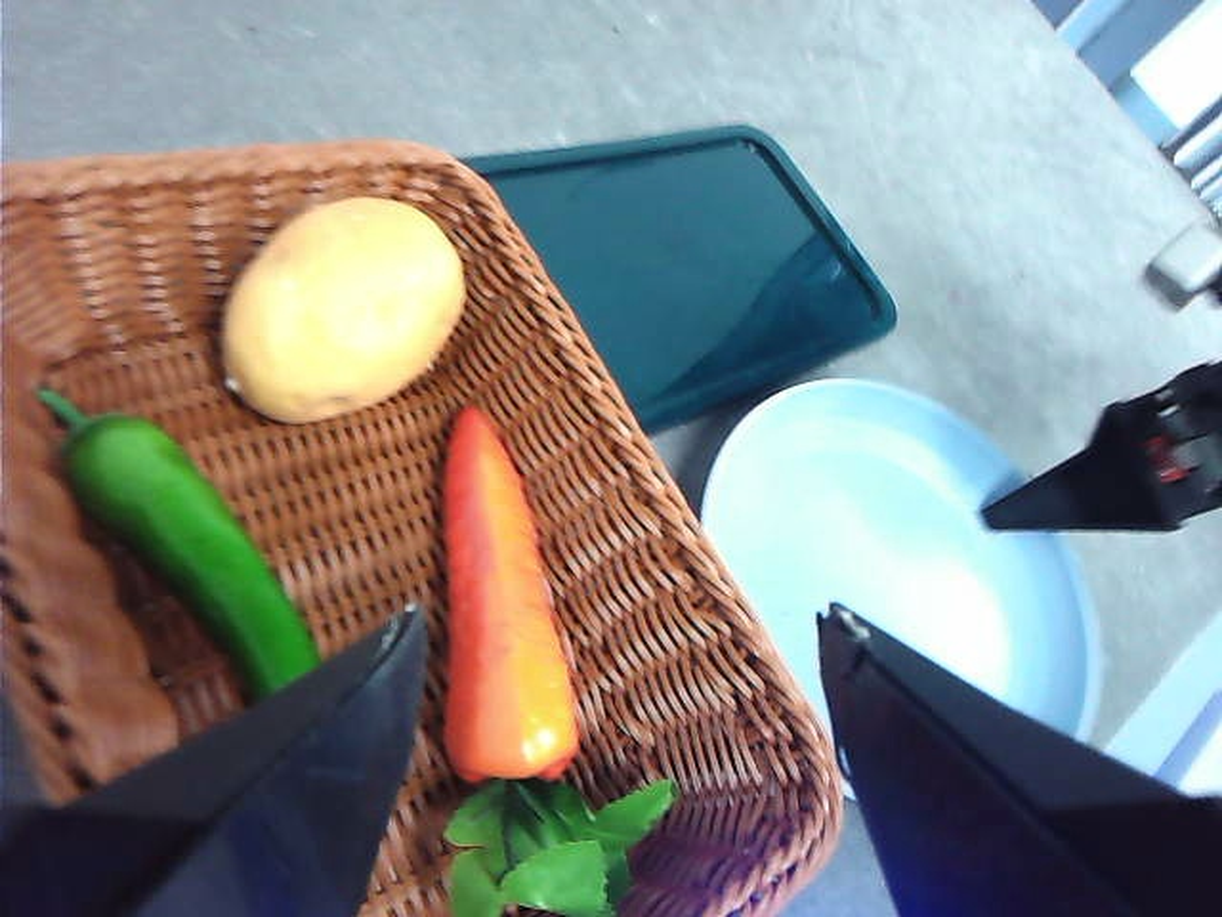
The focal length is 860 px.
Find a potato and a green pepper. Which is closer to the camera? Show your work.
Potato: pixel (344, 304), depth ≈ 27.8 cm
Green pepper: pixel (182, 541), depth ≈ 25.0 cm
Comparison: 25.0 < 27.8
Answer: green pepper
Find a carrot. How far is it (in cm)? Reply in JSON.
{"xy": [505, 604], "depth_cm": 27.9}
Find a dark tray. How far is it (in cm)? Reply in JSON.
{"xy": [669, 256], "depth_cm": 46.2}
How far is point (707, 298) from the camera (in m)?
0.459
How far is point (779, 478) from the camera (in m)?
0.419
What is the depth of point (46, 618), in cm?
20.6
